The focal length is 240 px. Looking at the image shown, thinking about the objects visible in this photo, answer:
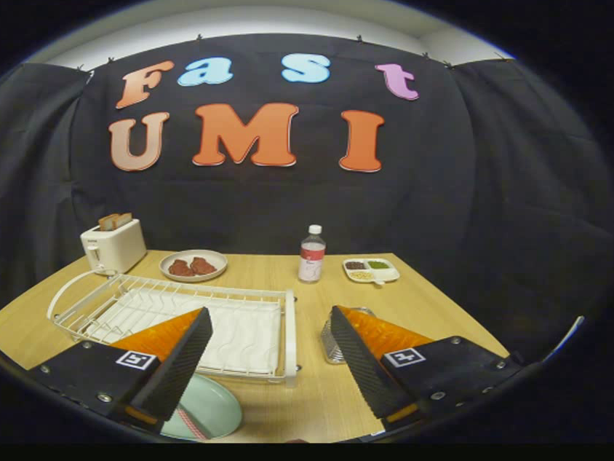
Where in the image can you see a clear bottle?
(312,254)

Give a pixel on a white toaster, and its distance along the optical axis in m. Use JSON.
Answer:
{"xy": [112, 247], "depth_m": 0.467}

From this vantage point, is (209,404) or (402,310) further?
(402,310)

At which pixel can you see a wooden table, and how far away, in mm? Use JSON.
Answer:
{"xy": [316, 395], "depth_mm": 269}

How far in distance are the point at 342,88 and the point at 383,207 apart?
0.498 metres

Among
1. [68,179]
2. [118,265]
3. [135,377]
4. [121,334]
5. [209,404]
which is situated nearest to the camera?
[135,377]

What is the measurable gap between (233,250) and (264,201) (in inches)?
8.97

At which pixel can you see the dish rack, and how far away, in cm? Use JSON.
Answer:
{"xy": [168, 311], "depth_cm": 41.0}

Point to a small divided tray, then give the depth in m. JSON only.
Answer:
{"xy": [372, 270], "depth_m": 0.696}

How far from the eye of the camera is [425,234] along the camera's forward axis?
864 mm

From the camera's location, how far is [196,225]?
0.758 meters

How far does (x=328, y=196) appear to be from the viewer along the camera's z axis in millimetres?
783

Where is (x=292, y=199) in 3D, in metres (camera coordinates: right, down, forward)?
(-0.045, -0.117, 0.771)

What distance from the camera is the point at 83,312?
30.4cm

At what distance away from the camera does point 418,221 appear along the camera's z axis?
2.772ft

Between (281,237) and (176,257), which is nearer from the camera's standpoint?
(176,257)

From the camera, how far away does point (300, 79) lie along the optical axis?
654mm

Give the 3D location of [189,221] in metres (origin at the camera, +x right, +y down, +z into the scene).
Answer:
(-0.403, -0.035, 0.752)

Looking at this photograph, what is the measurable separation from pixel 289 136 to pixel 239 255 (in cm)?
48.0

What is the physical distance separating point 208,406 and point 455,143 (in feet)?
3.721

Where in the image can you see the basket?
(332, 342)

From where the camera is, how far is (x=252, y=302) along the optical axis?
1.613 ft

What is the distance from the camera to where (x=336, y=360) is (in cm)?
33.4
